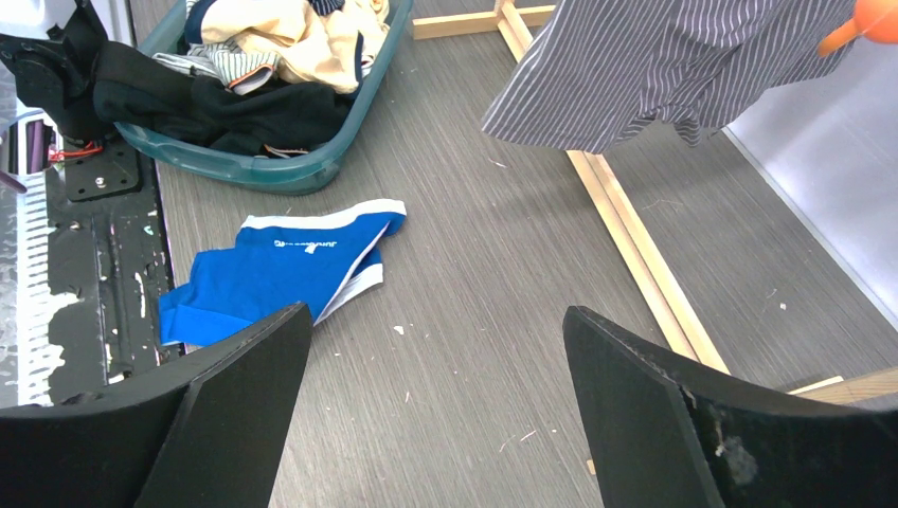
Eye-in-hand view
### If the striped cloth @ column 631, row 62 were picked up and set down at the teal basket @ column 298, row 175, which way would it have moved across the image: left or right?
Left.

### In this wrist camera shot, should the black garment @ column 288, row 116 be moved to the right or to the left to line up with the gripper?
Right.

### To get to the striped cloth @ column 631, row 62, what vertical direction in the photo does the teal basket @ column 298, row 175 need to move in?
Up.

